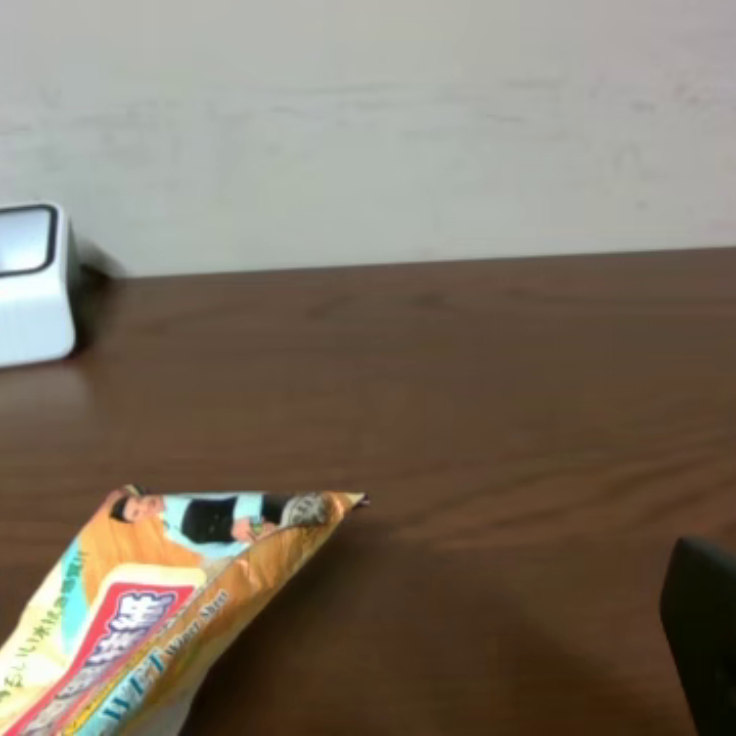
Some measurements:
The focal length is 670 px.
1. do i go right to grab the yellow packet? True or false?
false
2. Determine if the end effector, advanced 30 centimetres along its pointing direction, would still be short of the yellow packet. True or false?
false
